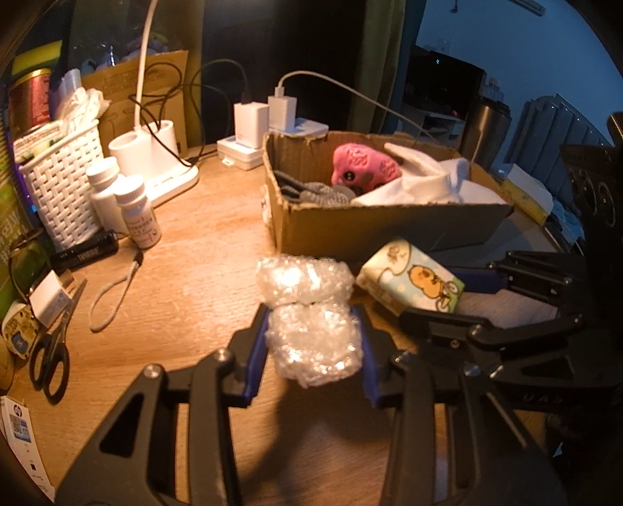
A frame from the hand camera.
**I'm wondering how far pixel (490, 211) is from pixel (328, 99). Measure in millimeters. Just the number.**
872

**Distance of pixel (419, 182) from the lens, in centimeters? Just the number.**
19.2

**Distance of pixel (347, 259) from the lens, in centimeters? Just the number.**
19.2

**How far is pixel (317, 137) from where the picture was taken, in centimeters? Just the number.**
22.7

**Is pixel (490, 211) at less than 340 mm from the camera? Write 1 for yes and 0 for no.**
1

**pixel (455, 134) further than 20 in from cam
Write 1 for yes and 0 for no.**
1

